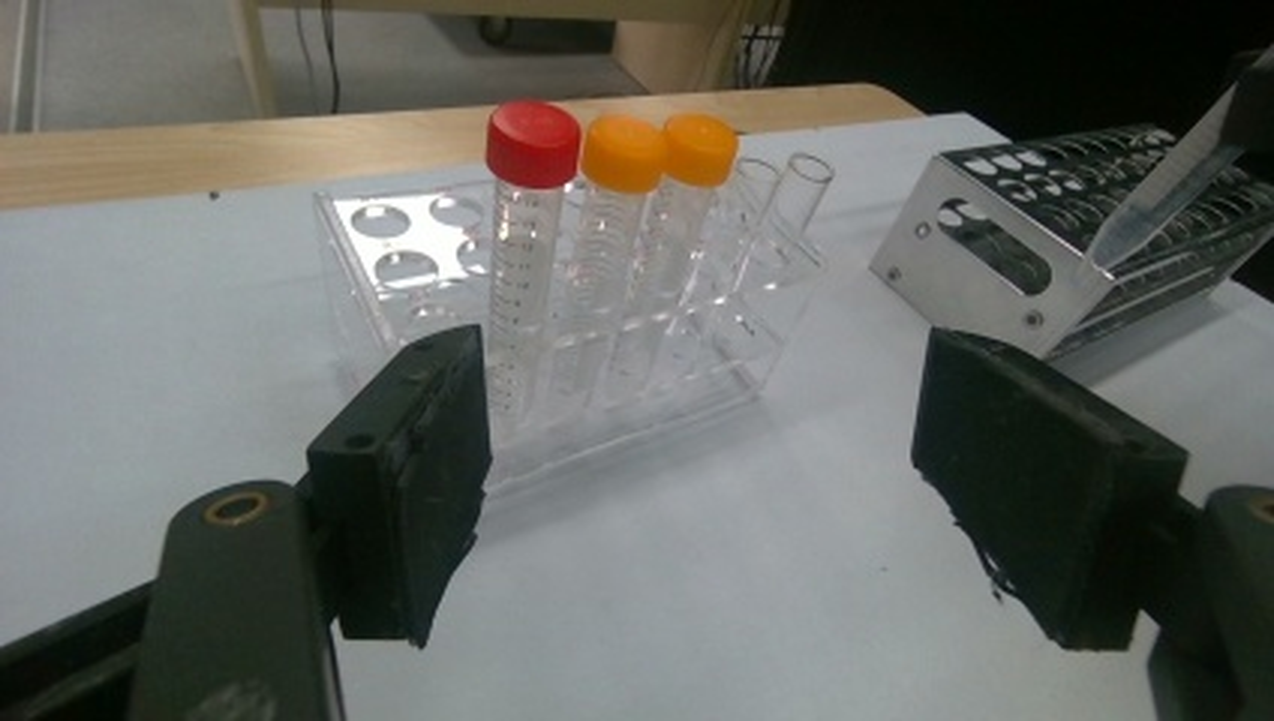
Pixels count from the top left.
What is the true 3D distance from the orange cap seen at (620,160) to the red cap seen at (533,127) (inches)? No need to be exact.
About 1 inch, straight-line.
